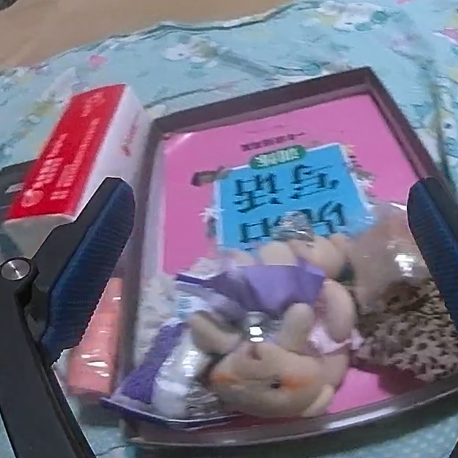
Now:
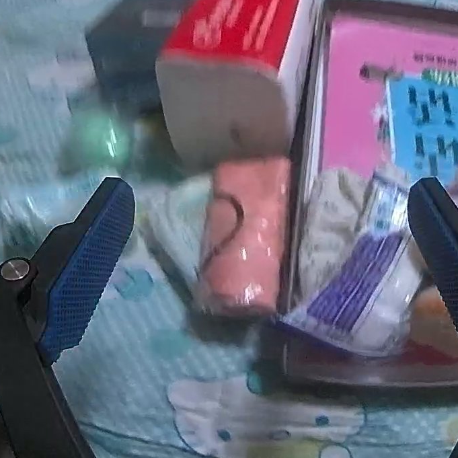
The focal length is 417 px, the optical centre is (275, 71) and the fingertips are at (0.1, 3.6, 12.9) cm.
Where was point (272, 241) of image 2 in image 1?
[107, 344]
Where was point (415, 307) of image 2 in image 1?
[208, 379]
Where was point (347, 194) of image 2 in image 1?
[166, 296]
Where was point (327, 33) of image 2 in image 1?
[162, 154]
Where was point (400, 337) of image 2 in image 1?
[205, 406]
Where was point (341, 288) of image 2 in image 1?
[143, 372]
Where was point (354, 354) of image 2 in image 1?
[169, 423]
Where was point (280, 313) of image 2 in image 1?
[107, 397]
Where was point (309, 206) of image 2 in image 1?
[137, 311]
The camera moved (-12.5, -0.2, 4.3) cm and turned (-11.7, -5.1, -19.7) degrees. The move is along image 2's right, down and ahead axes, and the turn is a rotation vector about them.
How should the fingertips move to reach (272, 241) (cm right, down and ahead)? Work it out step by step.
Same point in image 1: (107, 344)
Lens distortion: too large to triangulate
Estimated depth ≈ 19.2 cm
Right of the camera ≈ -0.1 cm
Down from the camera ≈ 8.3 cm
From the fingertips = (right, down, depth) - fingertips = (-0.1, 8.3, 19.2) - (0.1, 3.6, 12.9) = (-0.2, 4.7, 6.3) cm
Between the fingers? no
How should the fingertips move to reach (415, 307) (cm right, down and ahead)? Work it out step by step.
Same point in image 1: (208, 379)
Lens distortion: too large to triangulate
Estimated depth ≈ 15.4 cm
Right of the camera ≈ 6.2 cm
Down from the camera ≈ 10.3 cm
From the fingertips = (right, down, depth) - fingertips = (6.2, 10.3, 15.4) - (0.1, 3.6, 12.9) = (6.1, 6.7, 2.5) cm
Between the fingers? no
